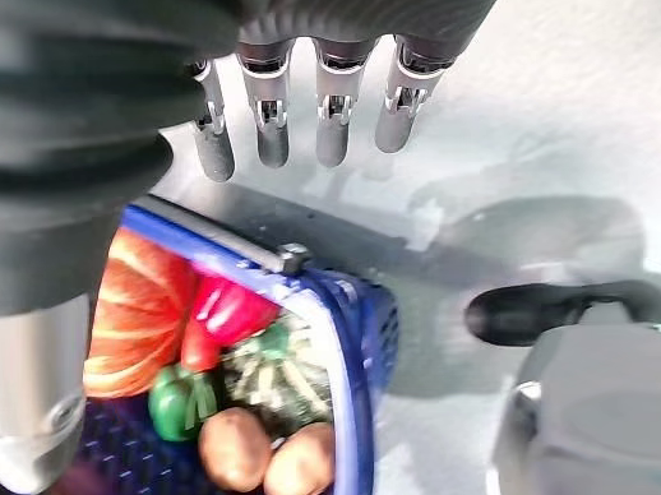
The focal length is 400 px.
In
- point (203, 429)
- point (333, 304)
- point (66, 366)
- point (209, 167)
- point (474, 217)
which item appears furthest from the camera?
point (474, 217)

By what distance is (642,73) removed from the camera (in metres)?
0.53

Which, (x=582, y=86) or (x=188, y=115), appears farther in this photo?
(x=582, y=86)

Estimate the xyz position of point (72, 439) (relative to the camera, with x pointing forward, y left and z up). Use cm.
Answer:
(7.5, 5.0, -3.7)

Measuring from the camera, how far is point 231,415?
0.45m

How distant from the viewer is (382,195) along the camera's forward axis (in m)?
0.62

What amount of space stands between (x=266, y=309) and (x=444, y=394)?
0.32m

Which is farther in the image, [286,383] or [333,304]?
[286,383]

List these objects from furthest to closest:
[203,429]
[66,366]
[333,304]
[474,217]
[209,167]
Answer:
[474,217], [203,429], [333,304], [209,167], [66,366]

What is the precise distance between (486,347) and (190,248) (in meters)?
0.46

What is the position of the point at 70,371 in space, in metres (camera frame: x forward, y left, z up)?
(0.063, 0.043, -0.021)

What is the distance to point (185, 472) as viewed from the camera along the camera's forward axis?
1.433ft

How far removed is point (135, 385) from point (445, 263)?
1.448 ft

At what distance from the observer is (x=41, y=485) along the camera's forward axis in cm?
7.3

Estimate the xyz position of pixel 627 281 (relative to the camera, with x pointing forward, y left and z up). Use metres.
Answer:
(0.533, -0.363, -0.042)

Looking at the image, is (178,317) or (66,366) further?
(178,317)

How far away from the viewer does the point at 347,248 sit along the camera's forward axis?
645mm

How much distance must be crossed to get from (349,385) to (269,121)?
173mm

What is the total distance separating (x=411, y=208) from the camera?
0.61 meters

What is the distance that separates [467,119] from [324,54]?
1.634 ft

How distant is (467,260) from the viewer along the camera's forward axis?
589 millimetres

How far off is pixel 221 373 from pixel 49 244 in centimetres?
47.9

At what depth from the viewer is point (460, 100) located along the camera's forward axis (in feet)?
1.94
